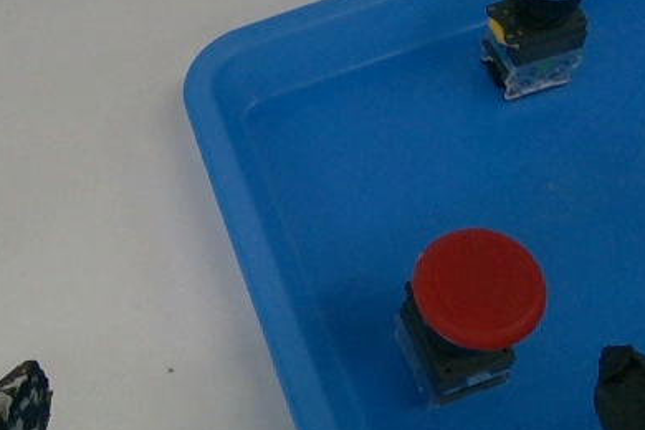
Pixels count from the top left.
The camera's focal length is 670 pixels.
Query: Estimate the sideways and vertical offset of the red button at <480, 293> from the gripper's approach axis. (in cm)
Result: 5.4 cm right / 4.5 cm down.
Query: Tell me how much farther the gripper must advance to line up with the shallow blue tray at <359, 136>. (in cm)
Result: 22.4 cm.
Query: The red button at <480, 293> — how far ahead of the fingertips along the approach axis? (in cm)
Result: 8.5 cm.
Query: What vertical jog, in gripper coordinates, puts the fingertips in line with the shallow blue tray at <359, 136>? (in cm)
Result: 5.3 cm down.
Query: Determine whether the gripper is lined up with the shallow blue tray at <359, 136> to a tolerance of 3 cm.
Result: No.
